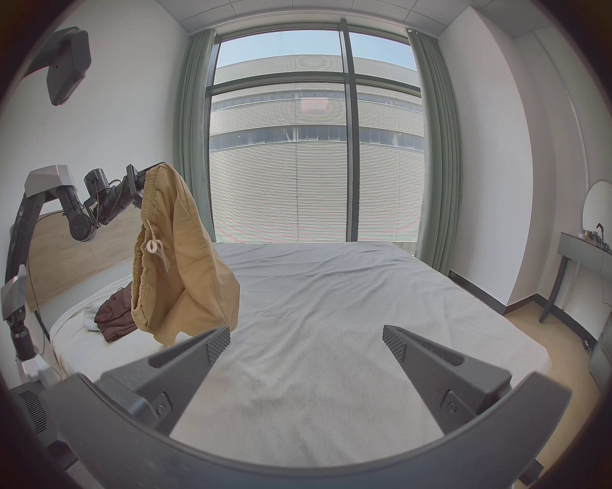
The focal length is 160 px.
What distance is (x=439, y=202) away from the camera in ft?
4.143

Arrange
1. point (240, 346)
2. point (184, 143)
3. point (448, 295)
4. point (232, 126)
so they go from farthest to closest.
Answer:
point (232, 126) > point (184, 143) > point (448, 295) > point (240, 346)

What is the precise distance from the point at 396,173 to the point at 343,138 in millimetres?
614

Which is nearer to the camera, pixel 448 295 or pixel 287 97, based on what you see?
pixel 448 295

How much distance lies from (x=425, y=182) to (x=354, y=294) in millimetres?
1375

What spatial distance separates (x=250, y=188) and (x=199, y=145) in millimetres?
651

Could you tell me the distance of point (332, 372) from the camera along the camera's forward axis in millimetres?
324

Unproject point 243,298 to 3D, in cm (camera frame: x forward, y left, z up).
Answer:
(63.7, 25.5, -21.7)

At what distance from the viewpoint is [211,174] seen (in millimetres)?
1468

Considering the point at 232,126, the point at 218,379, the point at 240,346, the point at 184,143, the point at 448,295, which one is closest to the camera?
the point at 218,379

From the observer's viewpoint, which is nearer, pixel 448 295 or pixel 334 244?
pixel 448 295

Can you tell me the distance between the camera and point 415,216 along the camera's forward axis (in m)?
1.445

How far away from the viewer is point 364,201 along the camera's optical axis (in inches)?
56.41

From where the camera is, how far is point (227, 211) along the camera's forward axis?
5.100 ft

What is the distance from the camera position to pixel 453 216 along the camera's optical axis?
1.248 m

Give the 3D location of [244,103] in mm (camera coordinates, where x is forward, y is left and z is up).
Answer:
(1294, 609, 1434)

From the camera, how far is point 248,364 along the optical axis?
352mm

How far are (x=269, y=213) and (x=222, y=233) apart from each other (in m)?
0.540

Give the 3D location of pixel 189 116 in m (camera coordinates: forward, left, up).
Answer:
(1.114, 1.099, 1.232)

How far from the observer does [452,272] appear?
1.391 m

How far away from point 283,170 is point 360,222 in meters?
0.871

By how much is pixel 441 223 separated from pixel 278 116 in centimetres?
187.6

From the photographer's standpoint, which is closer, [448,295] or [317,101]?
[448,295]
